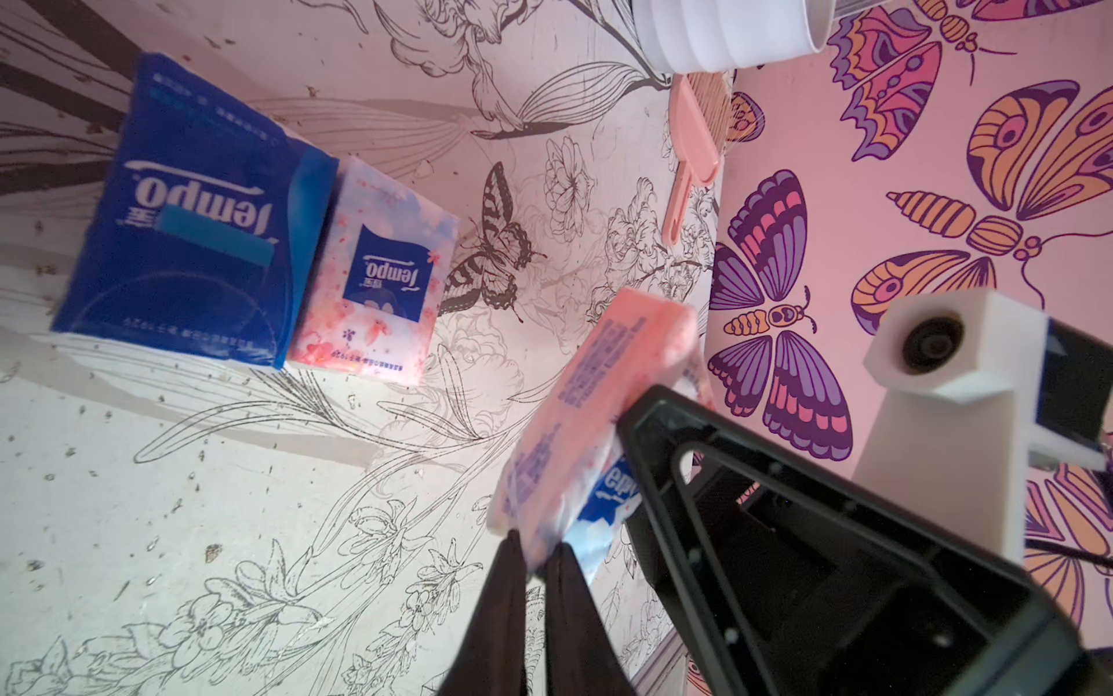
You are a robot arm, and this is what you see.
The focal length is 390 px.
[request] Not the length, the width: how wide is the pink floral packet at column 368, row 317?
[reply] 0.047 m
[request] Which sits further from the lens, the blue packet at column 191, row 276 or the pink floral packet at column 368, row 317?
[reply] the pink floral packet
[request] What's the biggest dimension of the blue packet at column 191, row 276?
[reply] 0.069 m
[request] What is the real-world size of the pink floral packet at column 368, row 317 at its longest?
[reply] 0.069 m
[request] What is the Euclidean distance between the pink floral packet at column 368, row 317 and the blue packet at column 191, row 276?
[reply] 0.051 m
